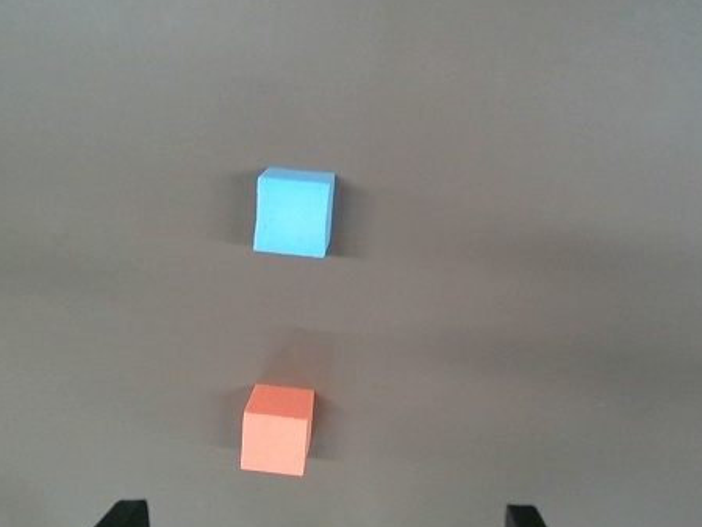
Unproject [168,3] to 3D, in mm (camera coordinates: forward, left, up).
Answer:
(515, 151, 214)

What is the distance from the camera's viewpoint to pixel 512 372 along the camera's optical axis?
0.599 metres

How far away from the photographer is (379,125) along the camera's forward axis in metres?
0.537

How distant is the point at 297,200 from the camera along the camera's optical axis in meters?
0.496

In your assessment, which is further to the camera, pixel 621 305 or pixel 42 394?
pixel 42 394

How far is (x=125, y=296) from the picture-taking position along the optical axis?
59.3cm

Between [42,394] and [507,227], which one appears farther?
[42,394]

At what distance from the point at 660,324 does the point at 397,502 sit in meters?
0.332

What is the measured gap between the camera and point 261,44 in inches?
20.53

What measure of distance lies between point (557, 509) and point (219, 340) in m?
0.409

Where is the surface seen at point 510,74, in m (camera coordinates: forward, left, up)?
(0.519, -0.136, 0.161)

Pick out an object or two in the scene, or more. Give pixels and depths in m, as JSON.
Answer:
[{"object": "orange block", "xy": [280, 430], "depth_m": 0.563}, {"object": "blue block", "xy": [294, 211], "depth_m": 0.499}]

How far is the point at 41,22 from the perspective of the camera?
1.718 feet

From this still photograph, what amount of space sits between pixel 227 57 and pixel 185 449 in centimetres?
39.7

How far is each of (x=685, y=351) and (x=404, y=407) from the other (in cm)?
28.7

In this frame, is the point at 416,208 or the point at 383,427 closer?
the point at 416,208

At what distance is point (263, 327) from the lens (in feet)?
1.958

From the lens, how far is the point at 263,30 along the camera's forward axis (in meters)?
0.518
